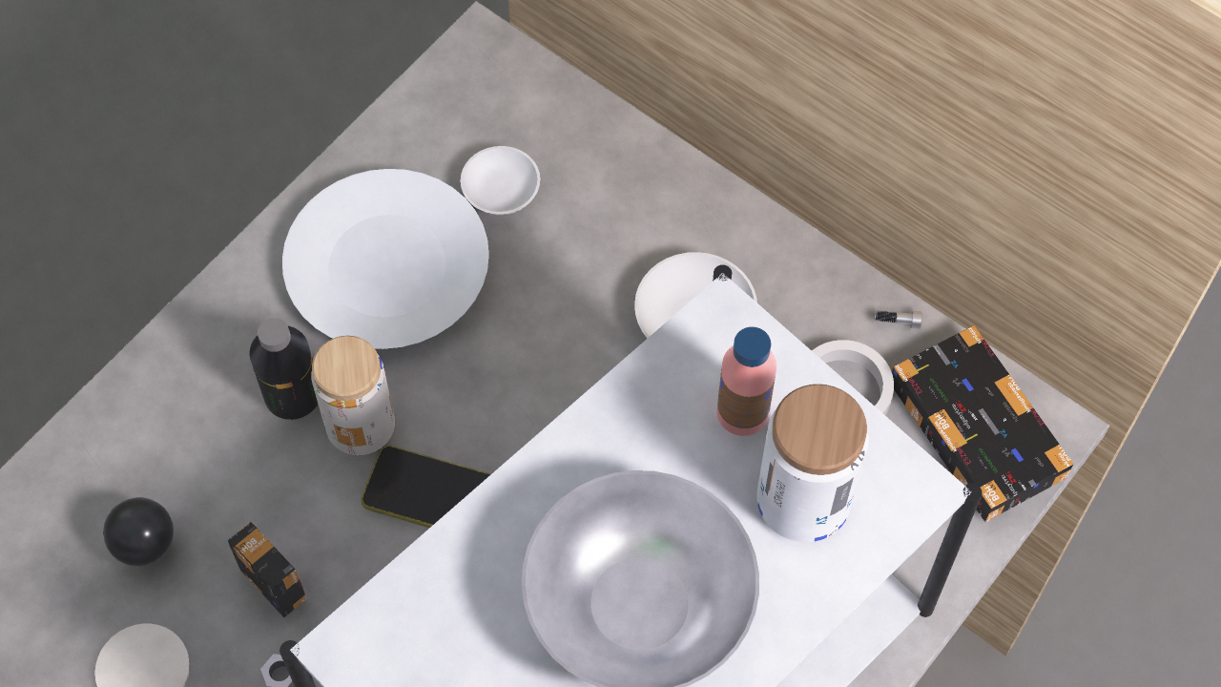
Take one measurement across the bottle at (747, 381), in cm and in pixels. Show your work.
Real span: about 4.4 cm
Opposite edges: (720, 377), (774, 385)
Span in pixels = sqrt((774 - 720)^2 + (385 - 377)^2) = 55 px
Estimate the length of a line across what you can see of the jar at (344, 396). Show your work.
Real span: about 6.8 cm
Opposite edges: (317, 403), (387, 387)
Span in pixels = sqrt((387 - 317)^2 + (403 - 387)^2) = 72 px
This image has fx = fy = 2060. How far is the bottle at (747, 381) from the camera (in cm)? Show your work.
Distance from the camera = focal length * real span / span in pixels = 2060 * 4.4 / 55 = 164.8 cm
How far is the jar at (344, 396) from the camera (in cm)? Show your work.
Distance from the camera = focal length * real span / span in pixels = 2060 * 6.8 / 72 = 194.6 cm
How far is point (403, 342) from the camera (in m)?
2.105
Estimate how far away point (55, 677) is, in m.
1.964
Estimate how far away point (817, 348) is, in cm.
209.9
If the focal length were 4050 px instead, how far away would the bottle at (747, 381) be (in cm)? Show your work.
Distance from the camera = focal length * real span / span in pixels = 4050 * 4.4 / 55 = 324.0 cm
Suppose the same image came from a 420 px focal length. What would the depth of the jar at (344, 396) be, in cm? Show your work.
Distance from the camera = focal length * real span / span in pixels = 420 * 6.8 / 72 = 39.7 cm
